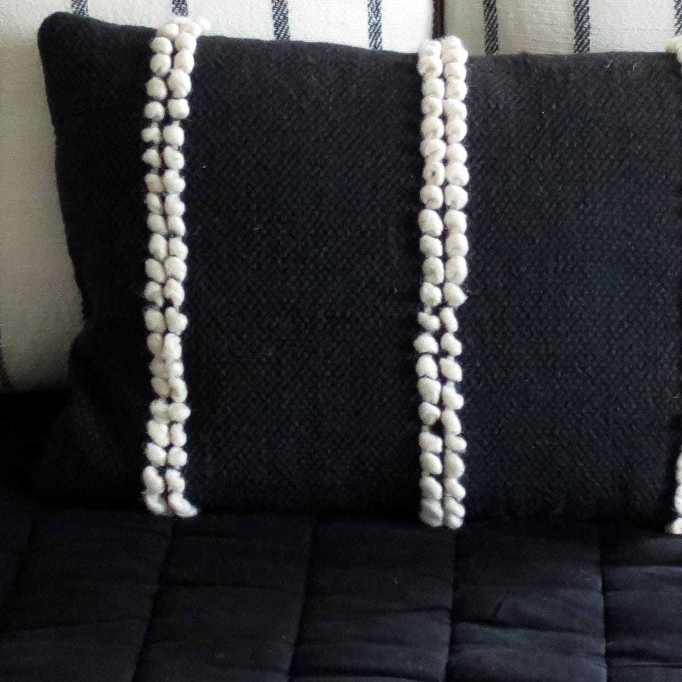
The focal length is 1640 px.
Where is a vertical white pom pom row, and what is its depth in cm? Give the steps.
Location: (168, 265)
Endpoints: (164, 512), (172, 21)
Span in the image = √((172 − 164)² + (512 − 21)²) = 491 px
Physical span ≈ 31.7 cm
Distance from the camera = focal length × physical span / span in the image = 1640 × 31.7 / 491 = 105.9 cm
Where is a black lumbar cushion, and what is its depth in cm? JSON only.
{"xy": [368, 265], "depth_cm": 104.7}
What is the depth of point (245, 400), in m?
1.060
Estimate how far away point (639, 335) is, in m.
1.048
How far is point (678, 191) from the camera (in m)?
1.047
